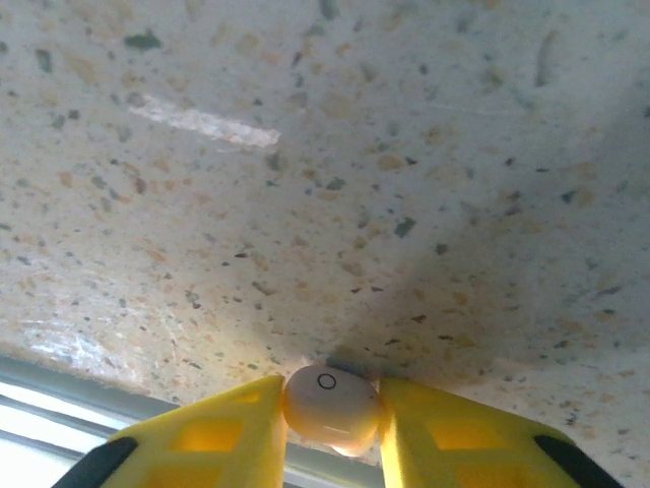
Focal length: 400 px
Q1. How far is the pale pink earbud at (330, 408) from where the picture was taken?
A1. 8.1 cm

